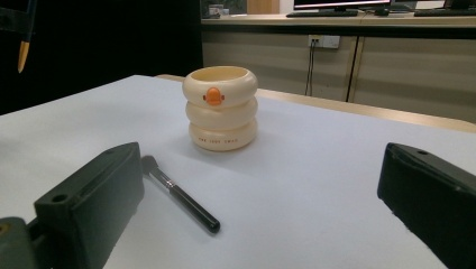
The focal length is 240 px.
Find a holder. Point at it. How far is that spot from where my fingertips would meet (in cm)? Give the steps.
Where the fingertips would meet: at (256, 148), depth ≈ 11.2 cm
Holder: at (220, 105), depth ≈ 29.9 cm
Ahead = object depth − fingertip depth = 29.9 − 11.2 = 18.7 cm
Right of the fingertips ≈ -3.0 cm
Down from the fingertips ≈ -4.1 cm
Total distance = √(ahead² + right² + down²) = √(18.7² + (-3.0)² + (-4.1)²) = 19.4 cm
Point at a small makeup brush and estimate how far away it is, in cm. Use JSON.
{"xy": [180, 194], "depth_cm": 25.4}
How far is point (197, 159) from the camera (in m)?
0.329
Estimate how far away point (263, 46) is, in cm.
159.8
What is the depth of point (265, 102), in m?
0.495
